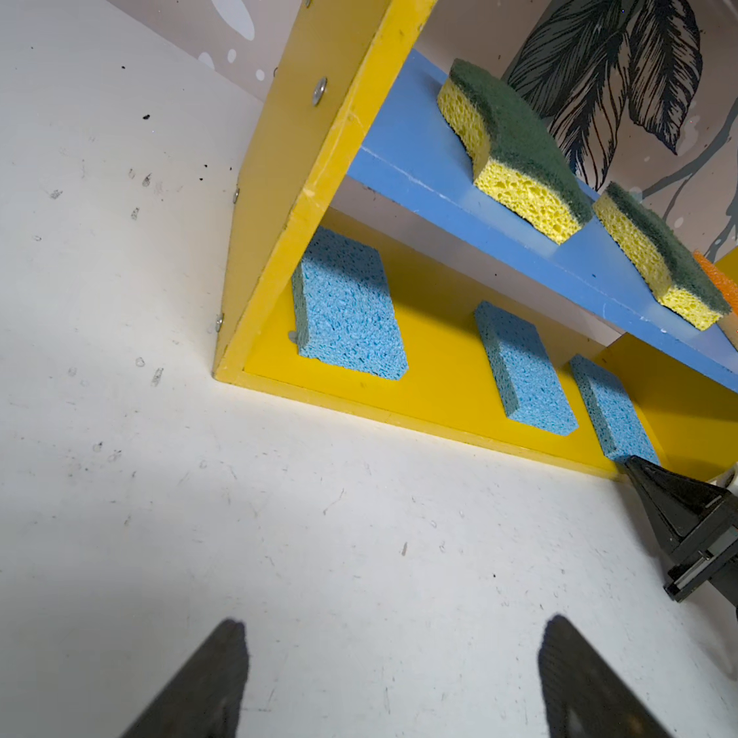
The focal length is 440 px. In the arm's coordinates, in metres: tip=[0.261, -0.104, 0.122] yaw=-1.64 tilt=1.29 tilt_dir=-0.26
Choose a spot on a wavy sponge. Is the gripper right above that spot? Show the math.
Wavy sponge: at (522, 173)
Where the gripper would land: (218, 725)
Offset right in the picture ≈ 0.045 m
Offset up in the picture ≈ 0.180 m
Picture right, in the arm's axes = (cos(yaw), sin(yaw)) = (cos(-1.64), sin(-1.64)) = (-0.069, -0.998)
Picture up, in the arm's axes = (-sin(yaw), cos(yaw)) = (0.998, -0.069)
Move = offset right × picture right + offset up × picture up = 0.045 × (-0.069, -0.998) + 0.180 × (0.998, -0.069) = (0.177, -0.057) m
New position = tip + move = (0.261, -0.104) + (0.177, -0.057) = (0.438, -0.161) m
Length of the move = √(0.177² + (-0.057)²) = 0.186 m
Lined up (within 0.02 m)? 0.186 ≥ 0.02, so no
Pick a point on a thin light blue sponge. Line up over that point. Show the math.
Thin light blue sponge: at (618, 427)
Where the gripper would land: (218, 725)
Offset right in the picture ≈ 0.328 m
Offset up in the picture ≈ 0.245 m
Picture right, in the arm's axes = (cos(yaw), sin(yaw)) = (cos(-1.64), sin(-1.64)) = (-0.069, -0.998)
Picture up, in the arm's axes = (-sin(yaw), cos(yaw)) = (0.998, -0.069)
Move = offset right × picture right + offset up × picture up = 0.328 × (-0.069, -0.998) + 0.245 × (0.998, -0.069) = (0.222, -0.344) m
New position = tip + move = (0.261, -0.104) + (0.222, -0.344) = (0.483, -0.448) m
Length of the move = √(0.222² + (-0.344)²) = 0.409 m
Lined up already (within 0.02 m)? 0.409 ≥ 0.02, so no
